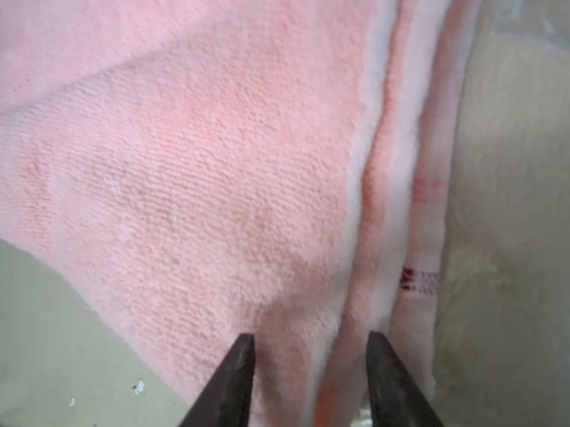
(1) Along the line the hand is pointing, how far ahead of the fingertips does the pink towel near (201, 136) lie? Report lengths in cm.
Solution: The pink towel near (201, 136): 4.1 cm.
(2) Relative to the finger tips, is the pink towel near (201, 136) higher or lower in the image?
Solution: The pink towel near (201, 136) is higher in the image.
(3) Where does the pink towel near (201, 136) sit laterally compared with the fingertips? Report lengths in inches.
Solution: About 1.5 in to the left, I think.
